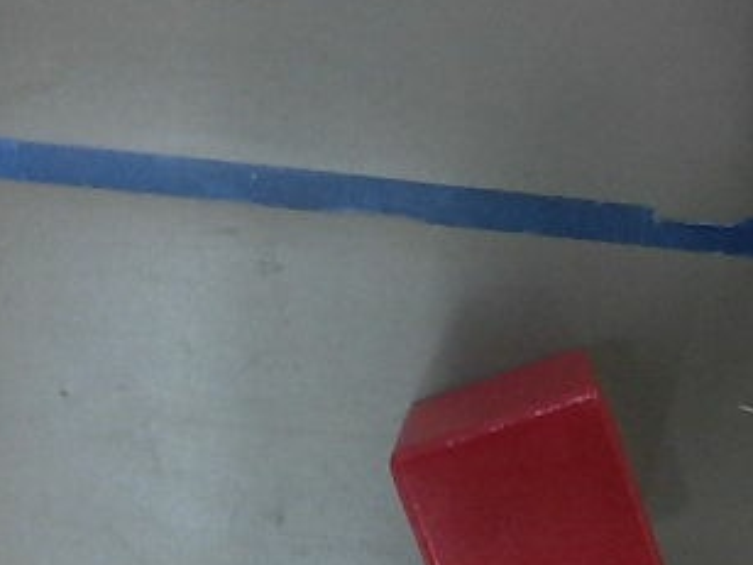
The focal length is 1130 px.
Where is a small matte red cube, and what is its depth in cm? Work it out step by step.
Pixel: (514, 478)
Endpoints: (419, 537), (630, 467)
Apparent span = √((630 - 419)² + (537 - 467)²) = 222 px
True span ≈ 4.7 cm
Depth = focal length × true span / apparent span = 1130 × 4.7 / 222 = 23.9 cm
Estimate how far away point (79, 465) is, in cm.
29.1
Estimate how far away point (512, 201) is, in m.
0.276
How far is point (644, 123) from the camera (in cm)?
27.2
